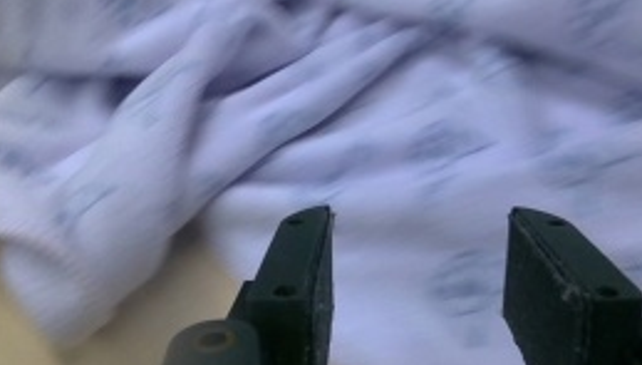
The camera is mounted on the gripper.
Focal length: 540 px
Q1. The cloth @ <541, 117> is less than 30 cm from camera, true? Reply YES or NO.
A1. YES.

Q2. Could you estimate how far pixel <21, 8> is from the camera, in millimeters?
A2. 294 mm.

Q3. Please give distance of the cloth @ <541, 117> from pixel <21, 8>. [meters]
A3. 0.26 m.

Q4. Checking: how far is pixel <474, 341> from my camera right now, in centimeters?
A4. 16 cm.

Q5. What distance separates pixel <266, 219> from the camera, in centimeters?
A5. 21 cm.

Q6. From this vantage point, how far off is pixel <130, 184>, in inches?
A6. 9 in.

